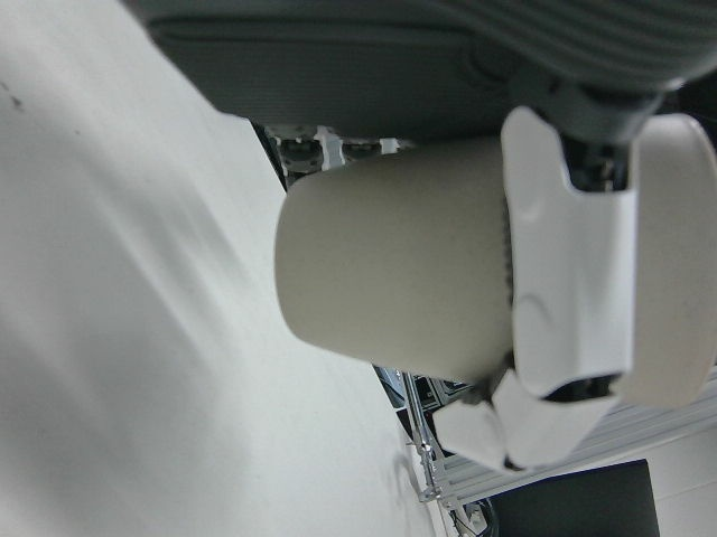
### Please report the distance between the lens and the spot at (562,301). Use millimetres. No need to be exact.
The picture puts the spot at (562,301) at a depth of 80mm.

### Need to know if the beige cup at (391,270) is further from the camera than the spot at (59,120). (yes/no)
No

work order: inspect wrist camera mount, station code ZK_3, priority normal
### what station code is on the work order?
the station code is ZK_3.

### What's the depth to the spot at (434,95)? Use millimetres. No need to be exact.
From the look of it, the spot at (434,95) is 91mm from the camera.

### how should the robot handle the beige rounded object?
hold it gently but firmly from the sides so it doesn't slip or get squashed.

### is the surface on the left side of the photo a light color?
yes, the surface on the left is white.

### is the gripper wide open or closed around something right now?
closed around something

